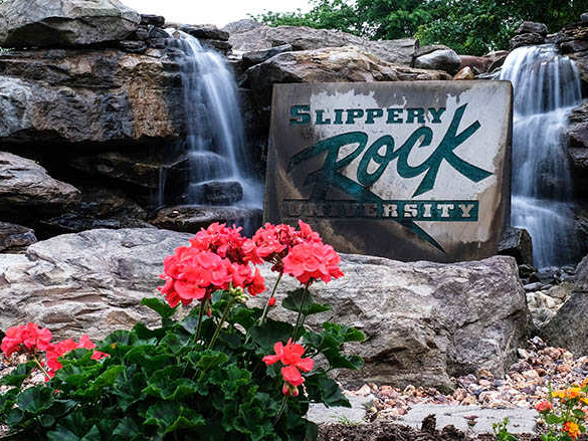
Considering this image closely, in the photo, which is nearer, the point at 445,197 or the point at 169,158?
the point at 445,197

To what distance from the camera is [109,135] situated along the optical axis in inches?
370

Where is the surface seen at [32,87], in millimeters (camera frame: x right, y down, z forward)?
(-3191, -1622, 9130)

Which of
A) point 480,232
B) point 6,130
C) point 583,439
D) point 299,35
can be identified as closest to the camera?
point 583,439

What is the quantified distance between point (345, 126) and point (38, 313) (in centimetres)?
274

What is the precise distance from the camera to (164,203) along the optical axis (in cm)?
1001

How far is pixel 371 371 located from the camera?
381 centimetres

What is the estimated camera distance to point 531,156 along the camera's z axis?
9695 mm

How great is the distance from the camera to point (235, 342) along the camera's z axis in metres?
1.84

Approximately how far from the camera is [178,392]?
5.23 ft

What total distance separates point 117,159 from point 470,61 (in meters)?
7.20

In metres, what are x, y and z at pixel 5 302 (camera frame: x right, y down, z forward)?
(-1.62, 0.46, 4.21)

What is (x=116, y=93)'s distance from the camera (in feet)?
31.0

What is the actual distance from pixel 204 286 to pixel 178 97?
28.6ft

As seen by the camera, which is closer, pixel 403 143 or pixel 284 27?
pixel 403 143

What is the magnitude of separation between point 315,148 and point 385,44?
8898mm

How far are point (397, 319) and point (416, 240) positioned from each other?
5.51 ft

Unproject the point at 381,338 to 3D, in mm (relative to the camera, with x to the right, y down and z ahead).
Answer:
(457, 615, 3823)

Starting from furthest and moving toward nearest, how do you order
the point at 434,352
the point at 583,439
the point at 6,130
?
1. the point at 6,130
2. the point at 434,352
3. the point at 583,439

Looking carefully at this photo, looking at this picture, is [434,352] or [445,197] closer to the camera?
[434,352]

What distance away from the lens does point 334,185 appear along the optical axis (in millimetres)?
5679

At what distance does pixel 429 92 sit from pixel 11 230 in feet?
14.1

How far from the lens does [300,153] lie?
581 cm
